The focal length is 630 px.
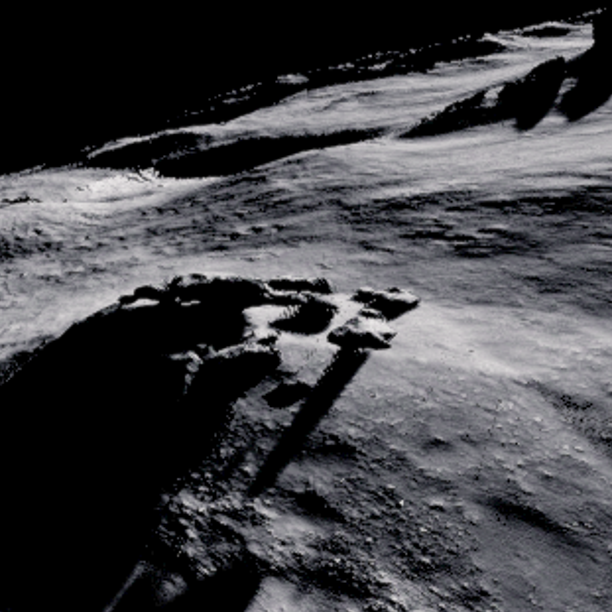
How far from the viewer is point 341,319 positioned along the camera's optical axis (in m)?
13.0

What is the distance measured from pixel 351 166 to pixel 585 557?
25023 millimetres

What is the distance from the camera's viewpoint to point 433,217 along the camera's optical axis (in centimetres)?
1968

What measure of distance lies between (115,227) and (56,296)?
537 inches

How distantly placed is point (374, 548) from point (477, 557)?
110 cm

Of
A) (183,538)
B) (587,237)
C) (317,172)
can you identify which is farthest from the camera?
(317,172)

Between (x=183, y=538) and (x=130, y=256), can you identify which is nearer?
(x=183, y=538)

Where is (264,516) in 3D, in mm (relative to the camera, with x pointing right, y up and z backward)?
(-576, -2588, -8169)

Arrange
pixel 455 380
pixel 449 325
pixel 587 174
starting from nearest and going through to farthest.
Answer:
pixel 455 380 → pixel 449 325 → pixel 587 174

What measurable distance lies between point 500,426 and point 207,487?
418 cm

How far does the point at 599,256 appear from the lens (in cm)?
1476

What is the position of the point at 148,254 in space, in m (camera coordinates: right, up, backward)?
(-6.19, 2.03, -23.79)

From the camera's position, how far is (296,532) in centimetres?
796

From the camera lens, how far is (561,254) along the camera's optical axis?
1523 centimetres

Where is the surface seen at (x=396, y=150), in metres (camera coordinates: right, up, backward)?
(4.67, 8.47, -34.24)

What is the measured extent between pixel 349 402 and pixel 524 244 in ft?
26.9

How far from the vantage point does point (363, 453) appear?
9148 millimetres

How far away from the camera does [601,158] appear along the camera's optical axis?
23.0 metres

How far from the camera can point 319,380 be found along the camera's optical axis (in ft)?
35.1

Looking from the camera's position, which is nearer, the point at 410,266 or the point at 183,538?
the point at 183,538

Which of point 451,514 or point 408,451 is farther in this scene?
point 408,451

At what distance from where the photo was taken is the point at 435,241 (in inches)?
697

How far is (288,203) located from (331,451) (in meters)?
17.6
